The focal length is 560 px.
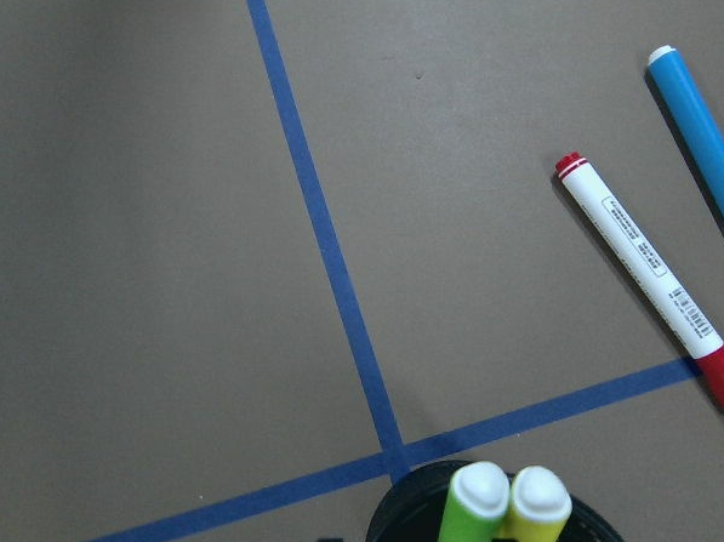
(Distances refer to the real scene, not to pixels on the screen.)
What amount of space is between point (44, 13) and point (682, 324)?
0.382 m

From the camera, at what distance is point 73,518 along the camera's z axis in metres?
0.257

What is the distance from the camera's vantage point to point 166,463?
0.855 feet

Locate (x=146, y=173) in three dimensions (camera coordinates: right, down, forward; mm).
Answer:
(-114, -51, 297)

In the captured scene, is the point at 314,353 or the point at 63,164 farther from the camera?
the point at 63,164

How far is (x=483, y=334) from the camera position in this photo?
0.268m

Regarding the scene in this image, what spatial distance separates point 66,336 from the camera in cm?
27.8

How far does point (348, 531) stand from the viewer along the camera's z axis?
0.249 m

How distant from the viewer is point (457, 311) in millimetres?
272

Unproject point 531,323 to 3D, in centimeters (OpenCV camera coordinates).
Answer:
(8.2, 2.5, 26.8)

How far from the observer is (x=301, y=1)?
0.319 m

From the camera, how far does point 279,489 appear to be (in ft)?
0.838

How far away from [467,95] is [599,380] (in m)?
0.160

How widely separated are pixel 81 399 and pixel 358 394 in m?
0.132

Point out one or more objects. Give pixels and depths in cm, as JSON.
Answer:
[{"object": "light green marker", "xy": [471, 517], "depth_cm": 15.0}, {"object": "yellow marker", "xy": [537, 517], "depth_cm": 14.6}]

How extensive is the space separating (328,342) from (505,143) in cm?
13.8

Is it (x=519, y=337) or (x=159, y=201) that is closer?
(x=519, y=337)
